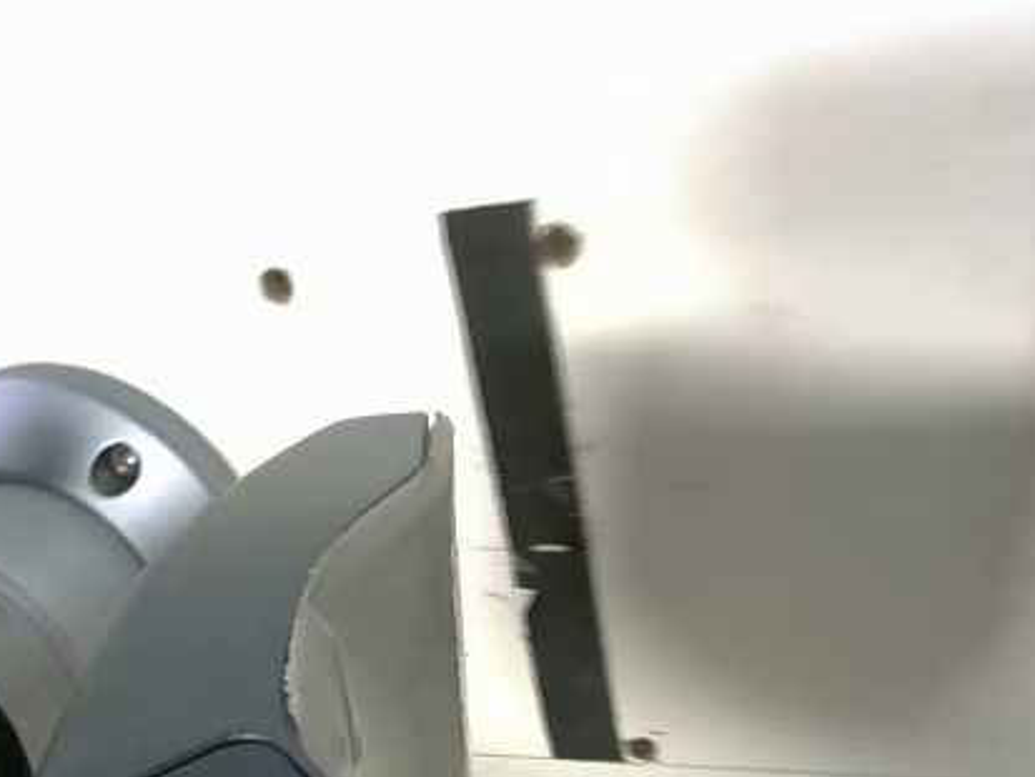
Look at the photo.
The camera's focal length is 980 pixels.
**how wide would u say the thin black tape strip is
Measure in cm.**
1.9

**Camera distance of the thin black tape strip, in cm?**
22.6

